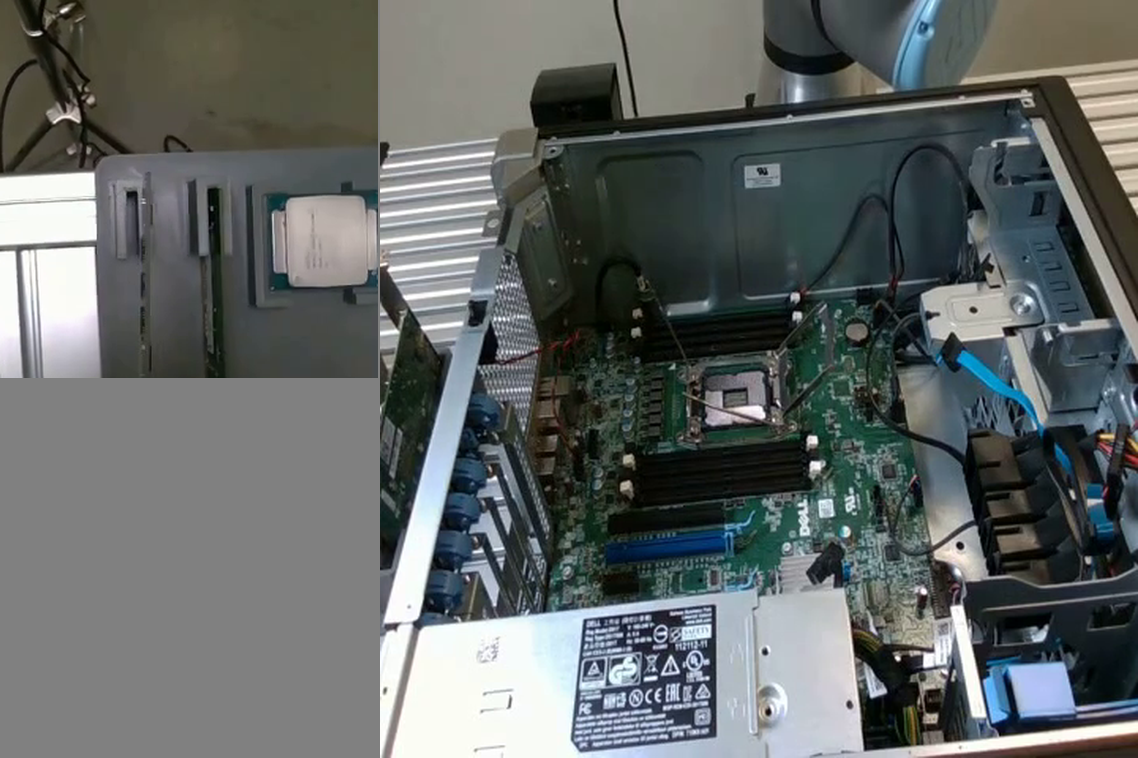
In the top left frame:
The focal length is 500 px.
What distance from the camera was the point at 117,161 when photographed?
244 millimetres

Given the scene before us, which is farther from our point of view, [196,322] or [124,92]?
[124,92]

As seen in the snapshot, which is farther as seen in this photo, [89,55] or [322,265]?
[89,55]

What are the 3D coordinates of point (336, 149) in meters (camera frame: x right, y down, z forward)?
(0.071, -0.019, 0.263)

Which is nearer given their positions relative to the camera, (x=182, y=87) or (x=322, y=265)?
(x=322, y=265)

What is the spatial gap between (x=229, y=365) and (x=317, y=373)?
44mm

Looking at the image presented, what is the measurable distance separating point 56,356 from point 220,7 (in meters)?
1.075

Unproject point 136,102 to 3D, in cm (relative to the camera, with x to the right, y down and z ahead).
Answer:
(-11.8, -19.0, 112.8)

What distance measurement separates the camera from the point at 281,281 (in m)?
0.242

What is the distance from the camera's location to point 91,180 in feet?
0.814

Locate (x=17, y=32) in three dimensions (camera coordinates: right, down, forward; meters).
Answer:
(-0.382, -0.349, 1.104)

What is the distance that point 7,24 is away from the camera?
1102mm

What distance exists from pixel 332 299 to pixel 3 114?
0.972m

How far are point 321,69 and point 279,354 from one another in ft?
3.442

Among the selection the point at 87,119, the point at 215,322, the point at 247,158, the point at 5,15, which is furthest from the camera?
the point at 5,15

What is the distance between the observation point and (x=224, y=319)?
24.5 cm

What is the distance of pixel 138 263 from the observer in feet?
0.788

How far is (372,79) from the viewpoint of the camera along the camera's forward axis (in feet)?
4.017

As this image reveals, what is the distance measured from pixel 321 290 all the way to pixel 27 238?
147mm

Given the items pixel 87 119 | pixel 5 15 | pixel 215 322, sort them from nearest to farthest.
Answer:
pixel 215 322 → pixel 87 119 → pixel 5 15

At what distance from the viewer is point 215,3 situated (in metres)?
1.186

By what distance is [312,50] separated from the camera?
121.1cm

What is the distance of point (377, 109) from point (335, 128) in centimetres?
10.5
